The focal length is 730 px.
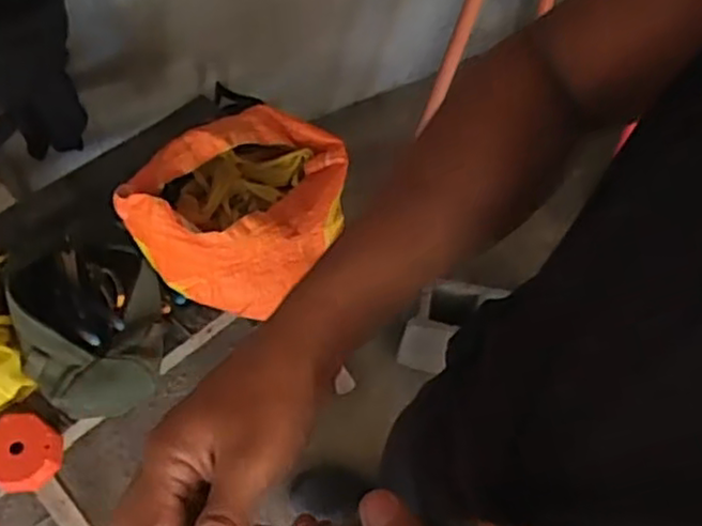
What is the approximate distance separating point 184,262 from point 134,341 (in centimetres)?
13.9

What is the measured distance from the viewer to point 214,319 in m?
1.17

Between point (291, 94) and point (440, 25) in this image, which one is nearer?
point (291, 94)

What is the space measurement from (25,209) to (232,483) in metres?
1.05

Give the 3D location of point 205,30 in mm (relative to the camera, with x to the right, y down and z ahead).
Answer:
(-293, -470, 1465)

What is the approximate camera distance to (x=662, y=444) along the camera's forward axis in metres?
0.28

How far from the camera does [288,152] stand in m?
1.15

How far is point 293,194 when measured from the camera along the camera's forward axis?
3.519 feet

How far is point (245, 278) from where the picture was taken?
3.659ft

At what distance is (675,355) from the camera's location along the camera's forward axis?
0.887 feet

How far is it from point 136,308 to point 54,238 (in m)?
0.19

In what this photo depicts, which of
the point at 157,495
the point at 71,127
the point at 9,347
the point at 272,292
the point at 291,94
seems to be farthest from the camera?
the point at 291,94

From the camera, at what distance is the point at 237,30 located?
1.51 meters

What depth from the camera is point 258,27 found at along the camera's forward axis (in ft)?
5.04

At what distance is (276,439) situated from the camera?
0.33 m

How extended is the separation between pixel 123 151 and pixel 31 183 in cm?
29.1

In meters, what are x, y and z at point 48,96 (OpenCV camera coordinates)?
(-0.483, -0.266, 1.160)

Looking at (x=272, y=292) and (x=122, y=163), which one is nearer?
(x=272, y=292)

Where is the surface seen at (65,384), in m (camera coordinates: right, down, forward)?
(-0.407, 0.174, 1.036)

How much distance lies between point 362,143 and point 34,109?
33.53 inches

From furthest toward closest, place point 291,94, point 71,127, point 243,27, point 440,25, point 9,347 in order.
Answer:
point 440,25 > point 291,94 > point 243,27 > point 71,127 > point 9,347

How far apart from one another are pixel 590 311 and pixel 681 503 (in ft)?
0.27
